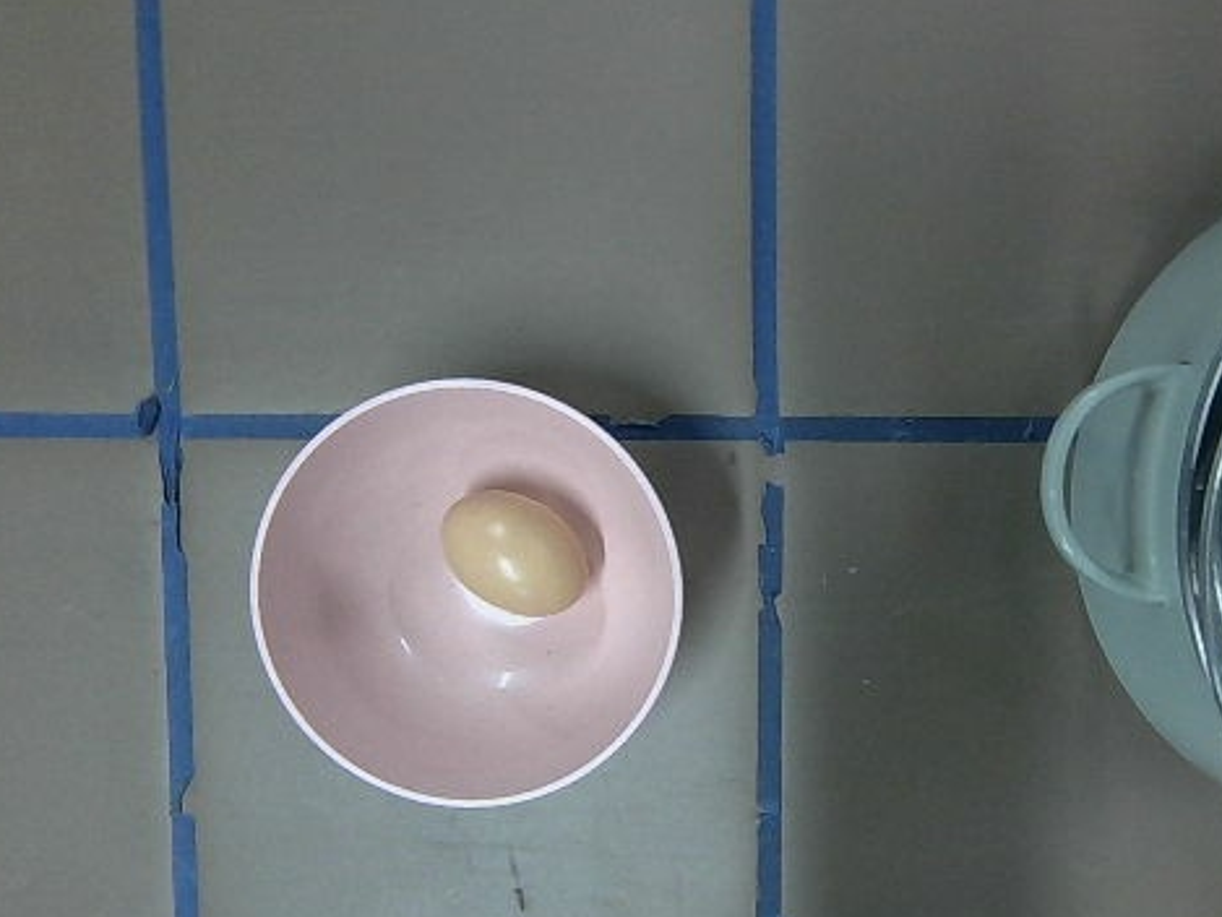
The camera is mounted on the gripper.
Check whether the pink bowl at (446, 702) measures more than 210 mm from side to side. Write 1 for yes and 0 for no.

0

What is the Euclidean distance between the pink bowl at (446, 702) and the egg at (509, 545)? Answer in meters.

0.071 m

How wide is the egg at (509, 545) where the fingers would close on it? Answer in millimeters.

I'd say 41 mm.

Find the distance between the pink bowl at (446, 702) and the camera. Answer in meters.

It's roughly 0.468 m from the lens.

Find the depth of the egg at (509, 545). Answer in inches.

Estimated at 17.5 in.

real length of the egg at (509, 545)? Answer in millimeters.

around 58 mm

